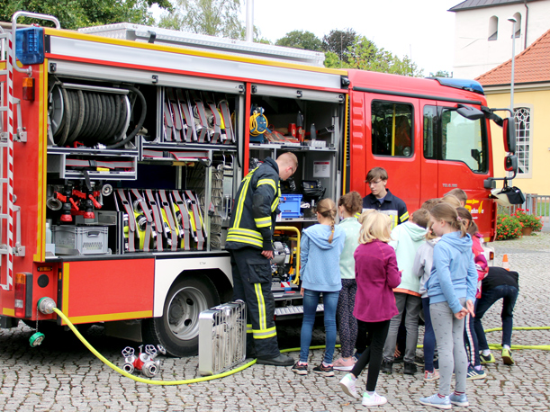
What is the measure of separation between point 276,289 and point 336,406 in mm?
2147

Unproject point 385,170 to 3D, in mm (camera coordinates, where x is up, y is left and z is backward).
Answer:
(385, -1196, -7997)

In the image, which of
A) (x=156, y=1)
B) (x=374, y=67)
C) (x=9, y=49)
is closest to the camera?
(x=9, y=49)

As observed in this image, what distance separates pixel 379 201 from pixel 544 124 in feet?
96.3

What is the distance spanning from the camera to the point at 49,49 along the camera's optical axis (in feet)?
18.8

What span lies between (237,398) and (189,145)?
2480 millimetres

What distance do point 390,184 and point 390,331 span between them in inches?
83.9

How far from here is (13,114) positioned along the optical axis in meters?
5.85

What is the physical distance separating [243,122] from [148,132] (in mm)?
937

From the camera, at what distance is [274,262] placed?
24.7 feet

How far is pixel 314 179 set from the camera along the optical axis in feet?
27.2

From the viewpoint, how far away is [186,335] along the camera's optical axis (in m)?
7.00

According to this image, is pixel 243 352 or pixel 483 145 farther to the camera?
pixel 483 145

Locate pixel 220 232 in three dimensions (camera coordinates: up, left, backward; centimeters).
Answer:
(-26, 53, -719)

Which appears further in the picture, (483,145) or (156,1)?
(156,1)

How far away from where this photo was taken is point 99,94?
20.5ft

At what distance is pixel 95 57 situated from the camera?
6.01 m

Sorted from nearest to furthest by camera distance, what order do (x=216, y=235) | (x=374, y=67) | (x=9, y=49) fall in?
(x=9, y=49) → (x=216, y=235) → (x=374, y=67)

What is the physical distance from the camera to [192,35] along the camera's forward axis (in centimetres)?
704

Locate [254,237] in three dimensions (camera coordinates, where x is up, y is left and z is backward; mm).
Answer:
(-279, 186, -6592)

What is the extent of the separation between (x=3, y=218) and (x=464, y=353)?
149 inches

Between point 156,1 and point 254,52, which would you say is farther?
point 156,1

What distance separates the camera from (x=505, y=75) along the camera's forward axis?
115ft
